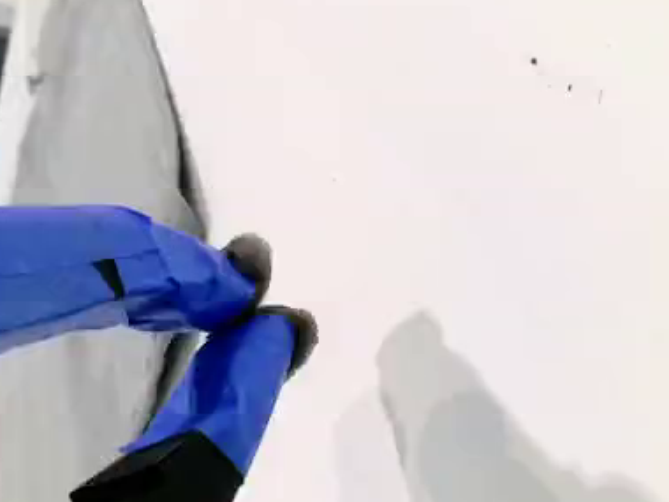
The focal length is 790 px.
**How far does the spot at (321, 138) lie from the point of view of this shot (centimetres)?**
It's roughly 18.9 centimetres from the lens.

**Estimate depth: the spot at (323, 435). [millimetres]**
It's roughly 174 millimetres from the lens.

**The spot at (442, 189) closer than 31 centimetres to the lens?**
yes

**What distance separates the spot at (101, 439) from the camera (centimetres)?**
Close to 29.1 centimetres.

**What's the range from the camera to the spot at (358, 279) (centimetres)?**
Looks like 16.9 centimetres.

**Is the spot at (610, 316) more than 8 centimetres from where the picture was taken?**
yes

